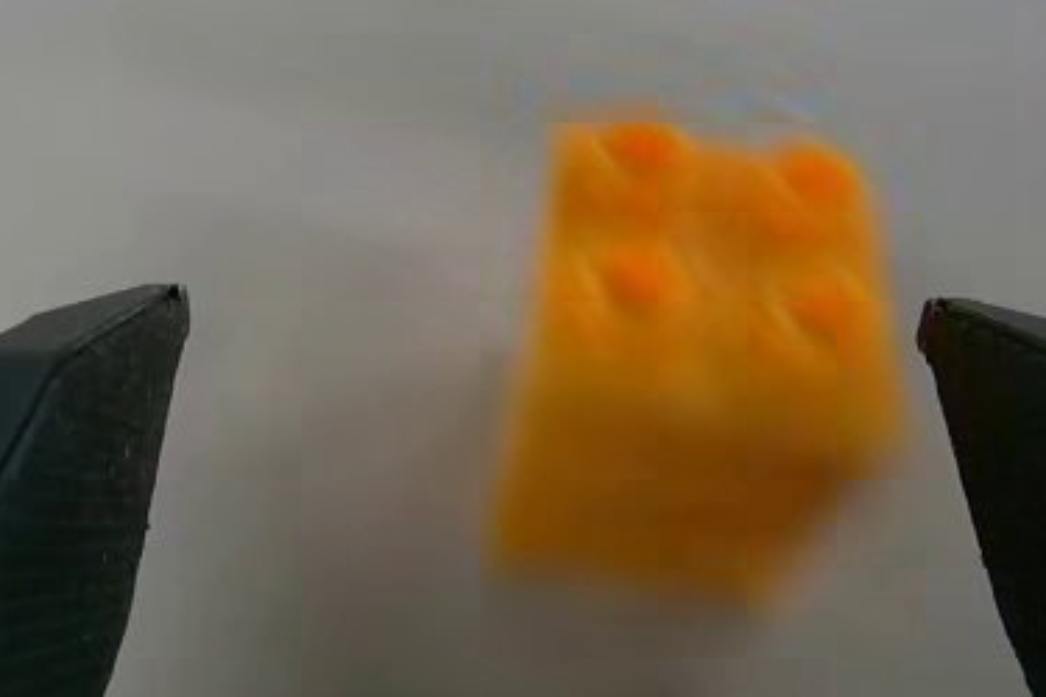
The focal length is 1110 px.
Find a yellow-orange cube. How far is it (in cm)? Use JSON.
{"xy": [707, 383], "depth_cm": 9.5}
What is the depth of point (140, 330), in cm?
8.9
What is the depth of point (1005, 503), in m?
0.087
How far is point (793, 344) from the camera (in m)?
0.096
